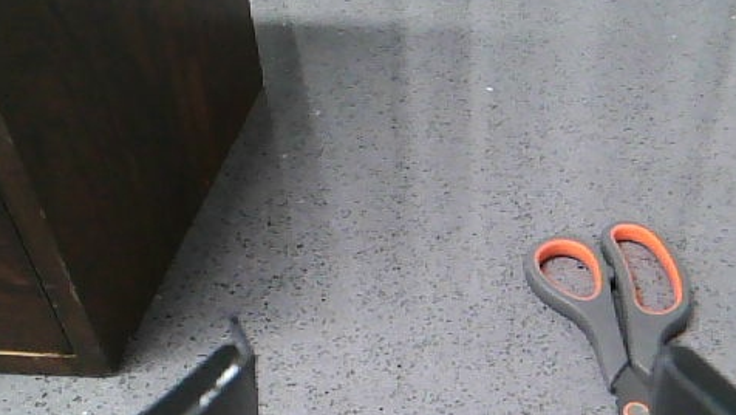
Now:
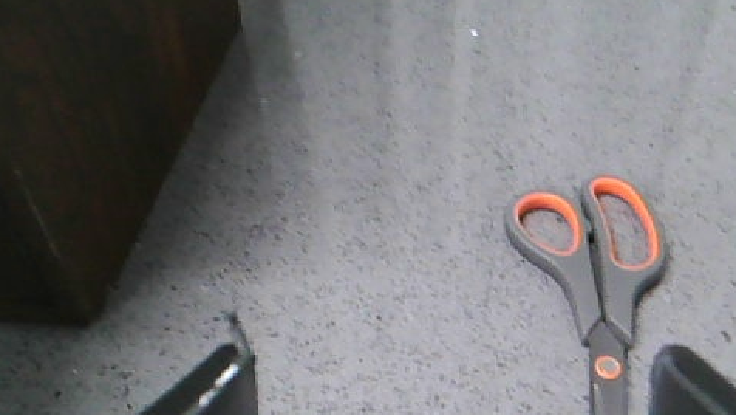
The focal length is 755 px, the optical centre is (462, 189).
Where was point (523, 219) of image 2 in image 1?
[543, 266]
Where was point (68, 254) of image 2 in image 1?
[89, 302]
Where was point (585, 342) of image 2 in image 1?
[611, 389]
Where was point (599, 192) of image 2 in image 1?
[619, 239]
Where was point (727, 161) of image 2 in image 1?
out of view
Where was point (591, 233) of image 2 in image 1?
[613, 278]
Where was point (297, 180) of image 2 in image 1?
[316, 231]
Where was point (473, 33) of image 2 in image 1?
[489, 89]
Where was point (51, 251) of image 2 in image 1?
[72, 298]
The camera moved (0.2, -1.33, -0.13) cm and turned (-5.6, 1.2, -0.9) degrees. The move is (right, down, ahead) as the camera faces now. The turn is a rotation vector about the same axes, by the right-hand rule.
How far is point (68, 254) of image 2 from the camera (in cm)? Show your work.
In image 1: (89, 302)
Lens distortion: small
With the camera's turn undone = (89, 302) rotated by (5.6, -1.2, 0.9) degrees = (72, 222)
Disparity in y = 222 - 254 = -32 px
Pixels from centre = 222 - 189 = 33 px
Depth = (focal length * move down - pixels from centre * move ahead) / disparity = (755 * (-1.33) - 33 * (-0.13)) / (-32) = (-1004.15 - (-4.29)) / (-32) = -999.86 / (-32) = 31.2 cm
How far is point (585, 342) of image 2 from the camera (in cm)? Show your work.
In image 1: (611, 389)
Lens distortion: small
With the camera's turn undone = (611, 389) rotated by (5.6, -1.2, 0.9) degrees = (589, 313)
Disparity in y = 313 - 342 = -29 px
Pixels from centre = 313 - 189 = 124 px
Depth = (focal length * move down - pixels from centre * move ahead) / disparity = (755 * (-1.33) - 124 * (-0.13)) / (-29) = (-1004.15 - (-16.12)) / (-29) = -988.03 / (-29) = 34.1 cm
